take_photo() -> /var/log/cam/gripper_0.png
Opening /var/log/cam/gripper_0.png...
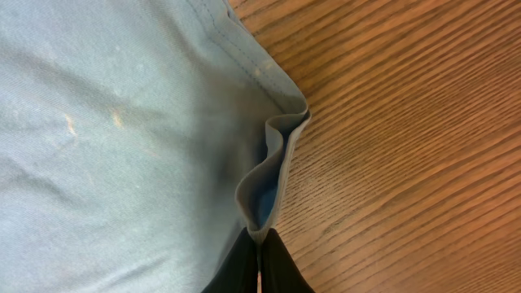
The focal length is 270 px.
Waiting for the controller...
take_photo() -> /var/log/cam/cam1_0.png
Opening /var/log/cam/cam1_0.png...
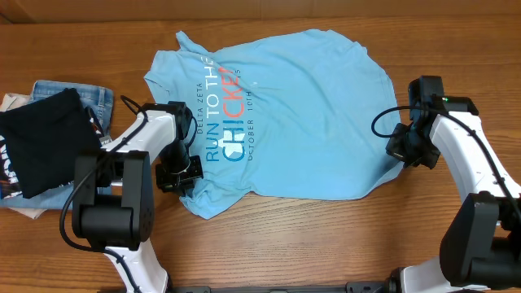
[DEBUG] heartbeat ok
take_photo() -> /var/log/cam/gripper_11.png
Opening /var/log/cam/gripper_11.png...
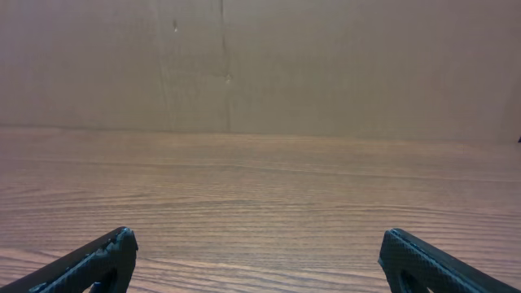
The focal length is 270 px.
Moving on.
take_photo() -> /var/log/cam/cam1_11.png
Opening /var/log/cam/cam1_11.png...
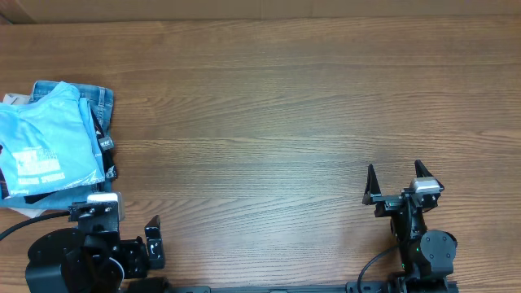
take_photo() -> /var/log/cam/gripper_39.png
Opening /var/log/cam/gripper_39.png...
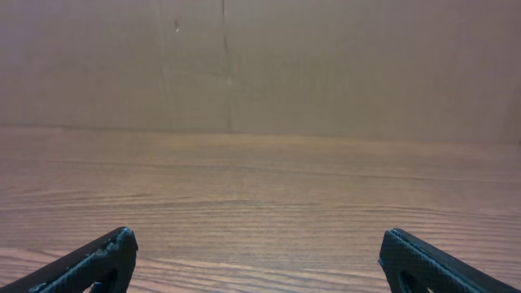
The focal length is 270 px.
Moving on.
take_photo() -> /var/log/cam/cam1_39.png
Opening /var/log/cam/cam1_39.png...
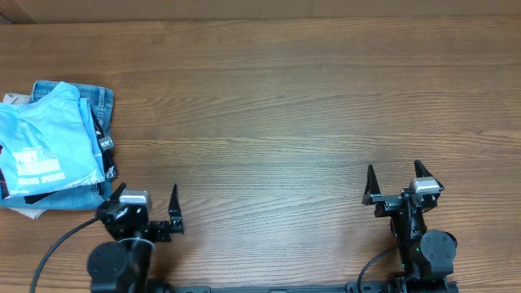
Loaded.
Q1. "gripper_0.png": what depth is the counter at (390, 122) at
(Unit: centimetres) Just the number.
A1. 16.3

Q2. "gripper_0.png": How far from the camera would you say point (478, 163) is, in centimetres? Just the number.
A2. 17.8

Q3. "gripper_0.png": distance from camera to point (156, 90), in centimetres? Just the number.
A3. 14.5

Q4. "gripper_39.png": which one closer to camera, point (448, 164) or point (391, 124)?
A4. point (448, 164)

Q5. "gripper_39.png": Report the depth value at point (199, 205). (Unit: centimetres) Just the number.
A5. 40.0

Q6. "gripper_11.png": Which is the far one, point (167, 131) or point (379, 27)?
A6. point (167, 131)

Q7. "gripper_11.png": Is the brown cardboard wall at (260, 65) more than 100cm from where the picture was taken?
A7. No

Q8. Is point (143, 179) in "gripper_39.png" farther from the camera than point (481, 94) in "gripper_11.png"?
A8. No

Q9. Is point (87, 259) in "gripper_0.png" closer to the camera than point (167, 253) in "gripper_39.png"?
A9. Yes

